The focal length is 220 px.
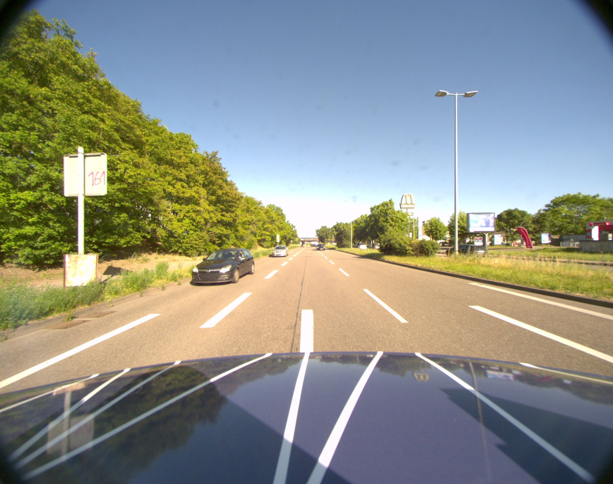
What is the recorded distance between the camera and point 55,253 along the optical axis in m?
8.74

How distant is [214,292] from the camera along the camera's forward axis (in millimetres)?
7889

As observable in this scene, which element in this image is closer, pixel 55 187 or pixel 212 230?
pixel 55 187

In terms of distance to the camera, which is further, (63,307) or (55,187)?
(55,187)

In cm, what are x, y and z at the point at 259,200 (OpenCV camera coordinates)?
(-1261, -1161, 5645)

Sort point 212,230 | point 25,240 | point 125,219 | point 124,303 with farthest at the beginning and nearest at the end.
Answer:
point 212,230 → point 125,219 → point 25,240 → point 124,303

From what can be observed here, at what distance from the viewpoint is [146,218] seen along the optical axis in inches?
609

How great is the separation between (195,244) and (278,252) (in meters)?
10.1

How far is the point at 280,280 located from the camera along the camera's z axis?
10.2m

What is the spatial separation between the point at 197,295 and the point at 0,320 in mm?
4070

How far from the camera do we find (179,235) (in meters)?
16.9

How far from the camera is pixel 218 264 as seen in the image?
904cm

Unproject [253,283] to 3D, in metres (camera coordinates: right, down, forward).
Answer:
(-2.34, 1.72, 9.33)

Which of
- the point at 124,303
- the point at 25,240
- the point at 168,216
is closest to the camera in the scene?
the point at 124,303

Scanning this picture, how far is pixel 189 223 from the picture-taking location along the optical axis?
1785 cm

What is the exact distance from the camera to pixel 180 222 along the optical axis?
684 inches

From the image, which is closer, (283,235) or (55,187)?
(55,187)

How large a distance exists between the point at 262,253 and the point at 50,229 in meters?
18.4

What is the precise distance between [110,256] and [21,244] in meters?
4.85

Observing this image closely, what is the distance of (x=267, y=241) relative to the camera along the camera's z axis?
52.8m

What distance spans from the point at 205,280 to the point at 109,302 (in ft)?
9.00

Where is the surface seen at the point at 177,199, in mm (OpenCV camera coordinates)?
(-11355, -3934, 18754)

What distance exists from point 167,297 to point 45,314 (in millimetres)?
2976
